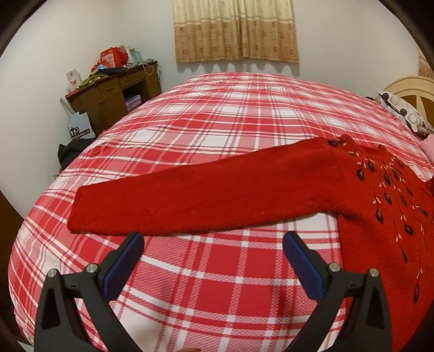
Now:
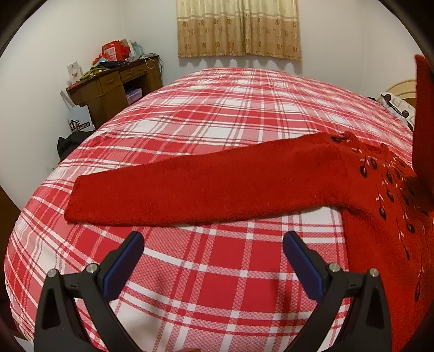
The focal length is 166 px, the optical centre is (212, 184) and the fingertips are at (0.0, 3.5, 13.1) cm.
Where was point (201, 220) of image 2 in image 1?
[198, 229]
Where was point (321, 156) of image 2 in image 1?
[316, 161]
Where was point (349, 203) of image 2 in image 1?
[344, 208]
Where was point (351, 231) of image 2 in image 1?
[346, 236]
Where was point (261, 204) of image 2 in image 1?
[256, 212]
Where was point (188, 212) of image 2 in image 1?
[185, 221]
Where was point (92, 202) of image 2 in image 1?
[94, 212]
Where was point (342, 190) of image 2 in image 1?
[337, 196]
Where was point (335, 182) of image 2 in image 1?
[331, 187]
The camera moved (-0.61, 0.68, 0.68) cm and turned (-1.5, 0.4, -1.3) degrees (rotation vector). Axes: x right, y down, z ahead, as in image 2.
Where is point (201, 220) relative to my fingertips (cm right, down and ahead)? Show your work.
Same point in image 1: (198, 229)
Lens distortion: small
Corrected for the turn = (198, 229) rotated by (1.5, -0.4, 1.3) degrees = (196, 224)
Parallax in x = 196 - 201 = -5 px, too small to triangulate
Estimated depth ≈ 17.8 cm
Right of the camera = (x - centre x) × depth / focal length = (201 - 212) × 17.8 / 166 = -1.2 cm
Down from the camera = (y - centre y) × depth / focal length = (220 - 184) × 17.8 / 166 = 3.9 cm
From the fingertips = (right, down, depth) - fingertips = (-1.2, 3.9, 17.8) - (0.0, 3.5, 13.1) = (-1.2, 0.4, 4.7) cm
Between the fingers? no
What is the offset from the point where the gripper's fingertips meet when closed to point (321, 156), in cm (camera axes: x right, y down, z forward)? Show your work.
Same point in image 1: (316, 161)
Lens distortion: too large to triangulate
Estimated depth ≈ 23.3 cm
Right of the camera ≈ 18.3 cm
Down from the camera ≈ -4.8 cm
From the fingertips = (right, down, depth) - fingertips = (18.3, -4.8, 23.3) - (0.0, 3.5, 13.1) = (18.3, -8.3, 10.2) cm
Between the fingers? no
